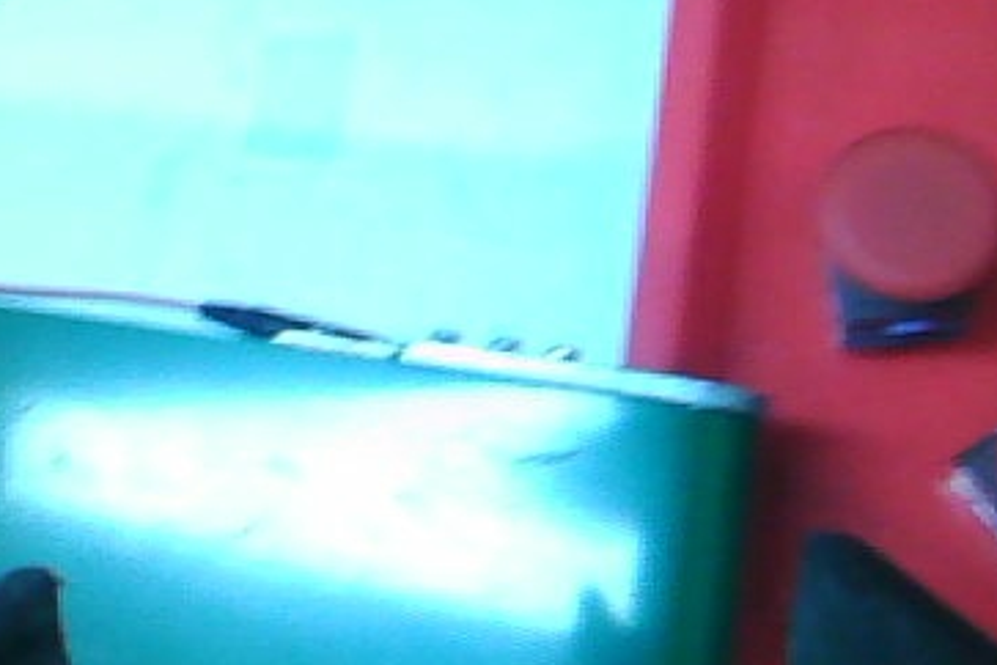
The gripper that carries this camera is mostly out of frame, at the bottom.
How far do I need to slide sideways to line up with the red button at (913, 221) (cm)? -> 9.9 cm right.
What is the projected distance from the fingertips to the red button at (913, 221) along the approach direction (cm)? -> 17.2 cm.
